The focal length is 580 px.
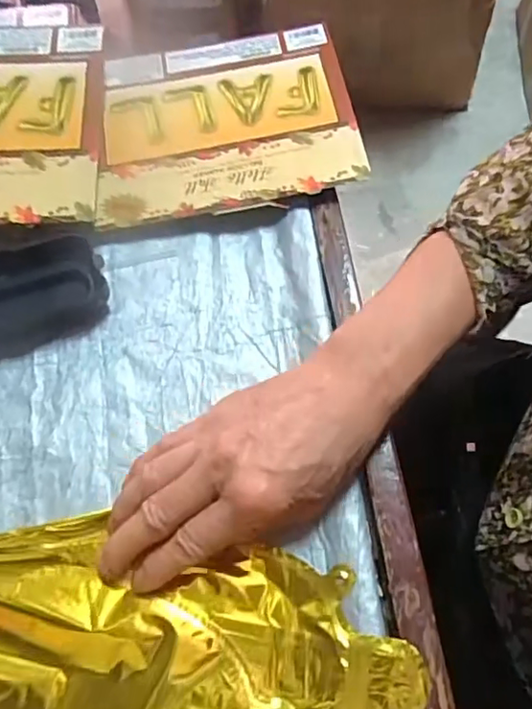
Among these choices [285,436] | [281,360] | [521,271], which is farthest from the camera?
[281,360]

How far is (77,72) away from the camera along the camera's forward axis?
43.1cm

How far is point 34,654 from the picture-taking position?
30.8 centimetres

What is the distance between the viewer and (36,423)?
36.3 cm

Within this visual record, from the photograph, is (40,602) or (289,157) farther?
(289,157)

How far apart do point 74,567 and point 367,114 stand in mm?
1272

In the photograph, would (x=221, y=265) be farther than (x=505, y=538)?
Yes

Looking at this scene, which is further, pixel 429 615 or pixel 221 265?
pixel 221 265

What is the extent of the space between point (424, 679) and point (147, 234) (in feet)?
1.069

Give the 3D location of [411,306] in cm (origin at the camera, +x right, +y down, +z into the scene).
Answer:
(8.3, -2.6, 31.6)

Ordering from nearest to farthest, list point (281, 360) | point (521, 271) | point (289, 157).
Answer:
point (521, 271) → point (281, 360) → point (289, 157)

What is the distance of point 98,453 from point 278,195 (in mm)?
206

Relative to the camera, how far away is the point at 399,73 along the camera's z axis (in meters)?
1.401

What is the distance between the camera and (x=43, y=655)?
1.007 feet

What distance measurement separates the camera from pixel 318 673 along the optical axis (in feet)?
0.951

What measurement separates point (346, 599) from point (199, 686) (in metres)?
0.086

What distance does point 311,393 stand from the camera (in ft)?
0.978

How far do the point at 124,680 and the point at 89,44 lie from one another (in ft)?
1.374

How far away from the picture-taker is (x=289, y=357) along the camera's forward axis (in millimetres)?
371

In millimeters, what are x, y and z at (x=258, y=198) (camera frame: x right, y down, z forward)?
(-3, -107, 403)

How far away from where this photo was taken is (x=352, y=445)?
290 mm

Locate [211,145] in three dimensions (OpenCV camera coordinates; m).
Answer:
(-0.037, -0.150, 0.426)
